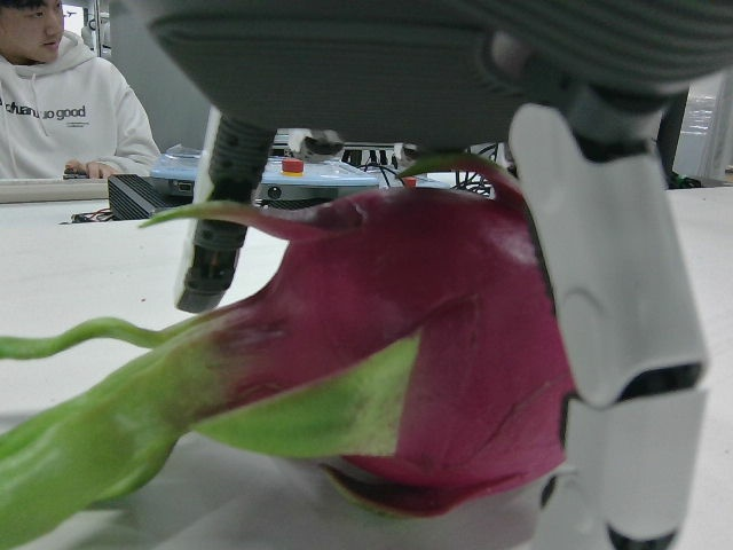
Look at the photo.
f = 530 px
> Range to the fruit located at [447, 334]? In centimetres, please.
I'd say 13.3 centimetres.
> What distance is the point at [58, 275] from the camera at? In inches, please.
It's 13.3 inches away.
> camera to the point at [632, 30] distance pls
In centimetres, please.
Somewhere near 6.1 centimetres.
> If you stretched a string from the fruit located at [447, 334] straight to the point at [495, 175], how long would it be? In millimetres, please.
Best guess: 45 millimetres.
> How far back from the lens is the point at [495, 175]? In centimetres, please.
14.4 centimetres or so.
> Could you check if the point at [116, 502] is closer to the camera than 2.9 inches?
No
